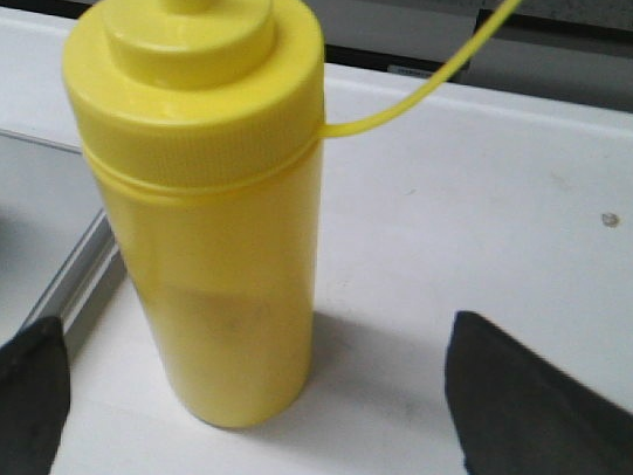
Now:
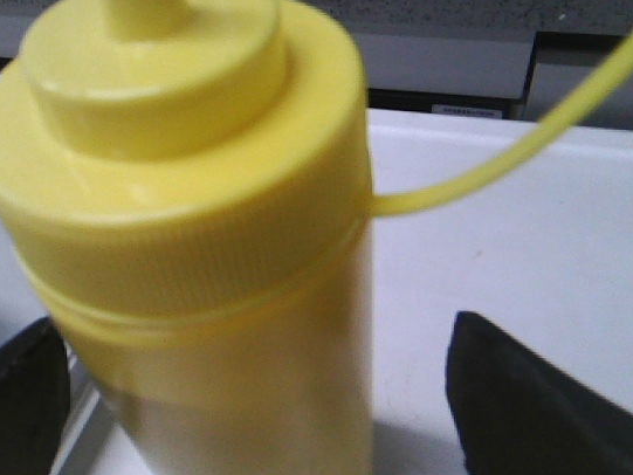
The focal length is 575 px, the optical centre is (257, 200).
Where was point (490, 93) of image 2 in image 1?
[438, 58]
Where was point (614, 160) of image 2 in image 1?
[532, 124]
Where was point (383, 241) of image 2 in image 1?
[335, 179]
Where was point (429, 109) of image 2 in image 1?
[386, 69]
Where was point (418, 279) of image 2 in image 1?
[361, 210]
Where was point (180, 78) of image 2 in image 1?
[209, 42]
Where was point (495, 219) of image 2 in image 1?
[428, 166]
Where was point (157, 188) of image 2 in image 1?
[191, 108]
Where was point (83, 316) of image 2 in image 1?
[134, 188]
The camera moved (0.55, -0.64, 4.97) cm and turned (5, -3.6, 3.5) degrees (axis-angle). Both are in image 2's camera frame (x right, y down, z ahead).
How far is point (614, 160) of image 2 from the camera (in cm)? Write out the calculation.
In image 1: (532, 124)
Lens distortion: small
Without the rotation = (532, 124) rotated by (-5, 3.6, -3.5) degrees = (571, 155)
Parallax in x = 571 - 614 = -43 px
Pixels from centre = 571 - 257 = 314 px
Depth = (focal length · move right - pixels from centre · move ahead) / parallax = (575 · 0.55 - 314 · 4.97) / (-43) = (316.25 - 1560.58) / (-43) = -1244.33 / (-43) = 28.9 cm
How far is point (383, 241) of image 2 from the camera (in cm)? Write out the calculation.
In image 1: (335, 179)
Lens distortion: small
Without the rotation = (335, 179) rotated by (-5, 3.6, -3.5) degrees = (372, 223)
Parallax in y = 223 - 241 = -18 px
Pixels from centre = 223 - 200 = 23 px
Depth = (focal length · move down - pixels from centre · move ahead) / parallax = (575 · (-0.64) - 23 · 4.97) / (-18) = (-368 - 114.31) / (-18) = -482.31 / (-18) = 26.8 cm
